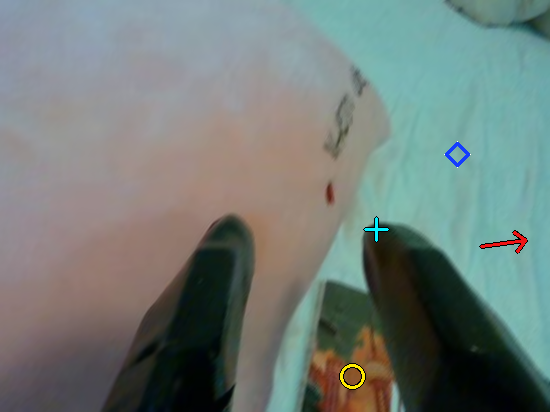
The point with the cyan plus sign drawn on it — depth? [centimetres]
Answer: Somewhere near 10.0 cm.
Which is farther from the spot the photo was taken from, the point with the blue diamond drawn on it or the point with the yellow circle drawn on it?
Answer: That's the point with the blue diamond drawn on it.
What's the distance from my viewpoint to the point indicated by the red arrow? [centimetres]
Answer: Roughly 42.3 cm.
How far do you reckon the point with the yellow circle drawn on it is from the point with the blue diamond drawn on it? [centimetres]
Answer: Close to 34.5 cm.
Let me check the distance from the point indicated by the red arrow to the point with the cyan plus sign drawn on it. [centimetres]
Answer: 41.9 cm
